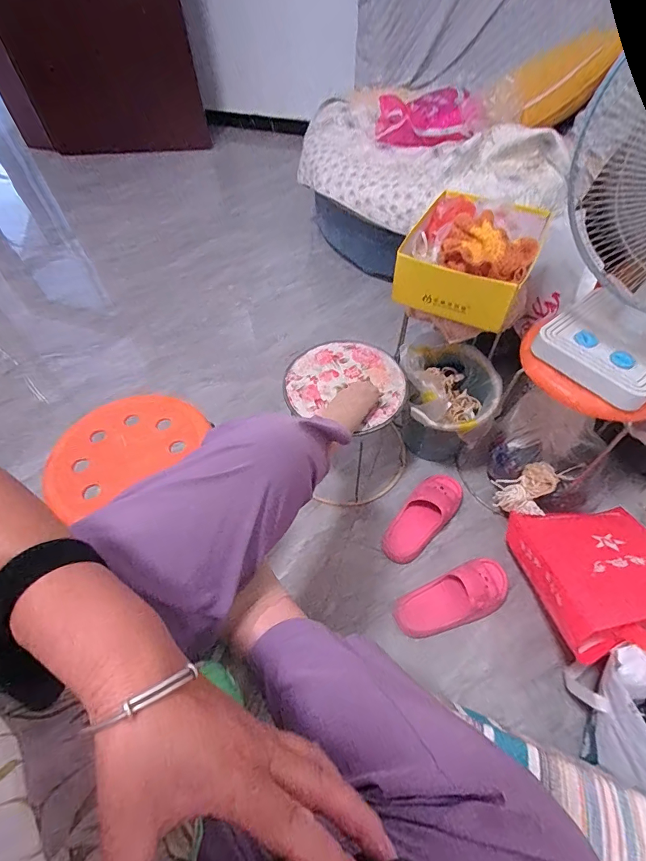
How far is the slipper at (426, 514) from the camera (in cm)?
102.7
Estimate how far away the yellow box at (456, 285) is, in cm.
92.8
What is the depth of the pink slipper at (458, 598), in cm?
91.2
